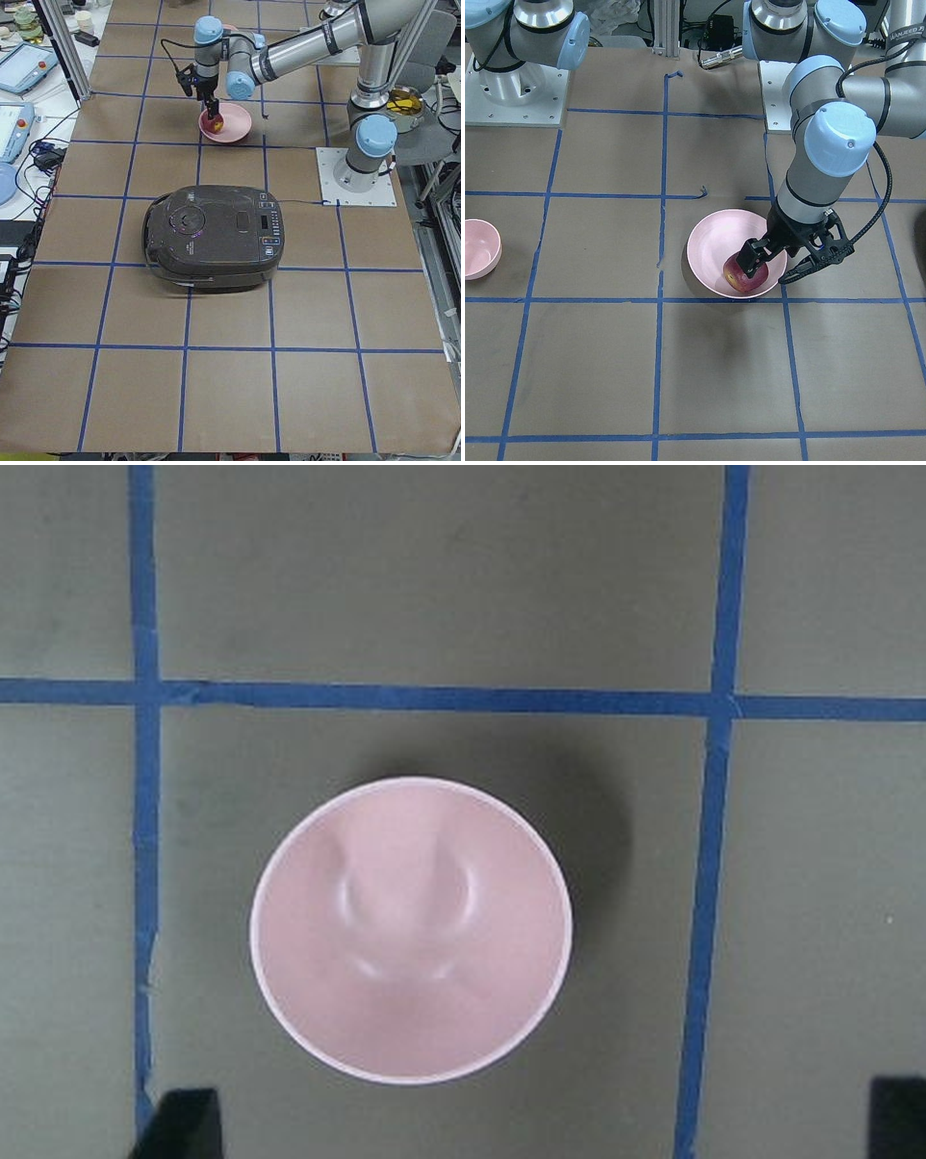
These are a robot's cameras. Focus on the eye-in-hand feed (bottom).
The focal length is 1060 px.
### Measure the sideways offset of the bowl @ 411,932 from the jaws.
0.035 metres left.

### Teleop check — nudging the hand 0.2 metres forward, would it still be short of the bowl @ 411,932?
Yes.

